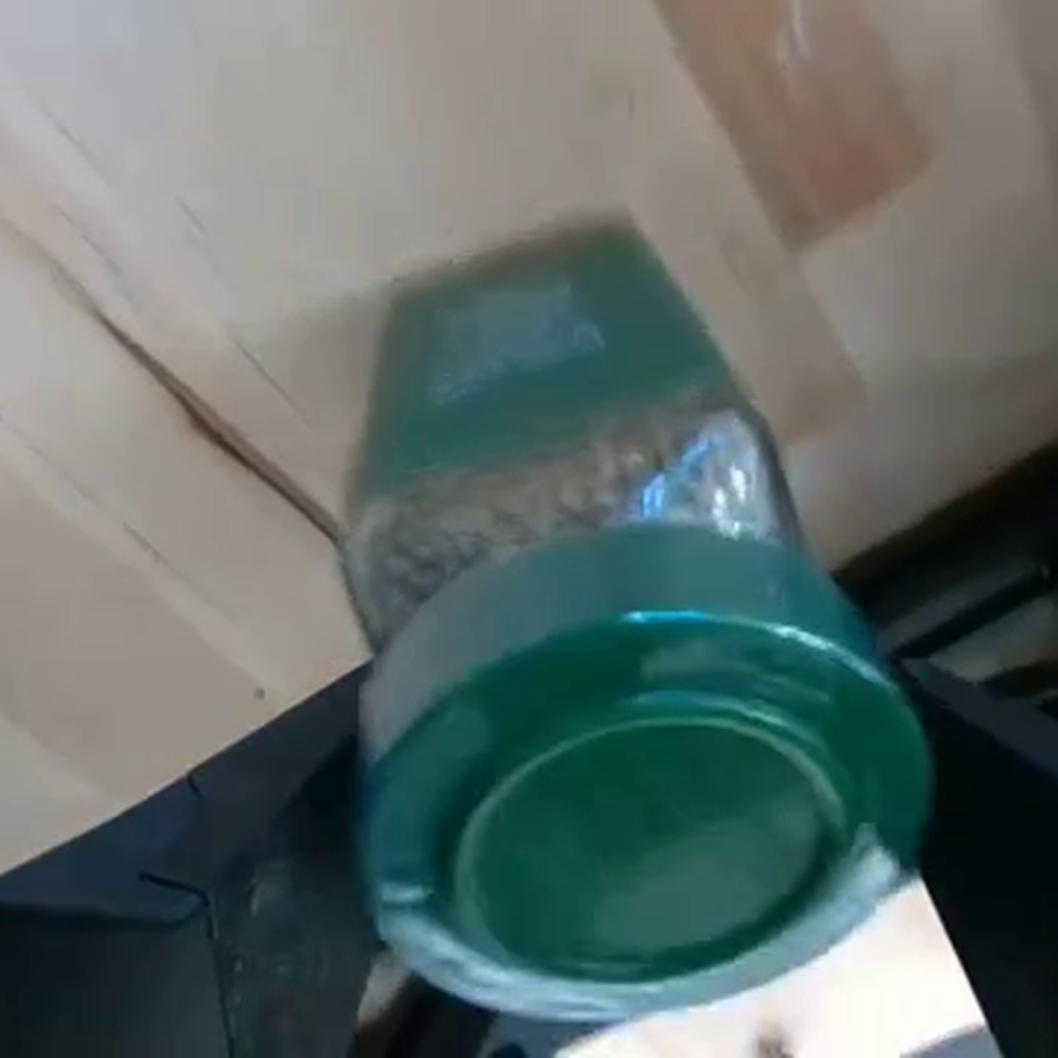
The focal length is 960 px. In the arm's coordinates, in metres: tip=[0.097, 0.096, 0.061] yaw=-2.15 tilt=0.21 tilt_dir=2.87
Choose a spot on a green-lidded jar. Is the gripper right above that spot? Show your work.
Green-lidded jar: at (592, 706)
Spot straight below the gripper: (657, 692)
Offset right in the image ≈ -0.011 m
Offset up in the image ≈ 0.025 m
Image right, in the arm's axes = (cos(yaw), sin(yaw)) = (cos(-2.15), sin(-2.15)) = (-0.547, -0.837)
Image up, in the arm's axes = (-sin(yaw), cos(yaw)) = (0.837, -0.547)
Move = offset right × image right + offset up × image up = -0.011 × (-0.547, -0.837) + 0.025 × (0.837, -0.547) = (0.027, -0.004) m
New position = tip + move = (0.097, 0.096) + (0.027, -0.004) = (0.124, 0.092) m
Distance to move = √(0.027² + (-0.004)²) = 0.027 m
Lined up (within 0.02 m)? 0.027 ≥ 0.02, so no
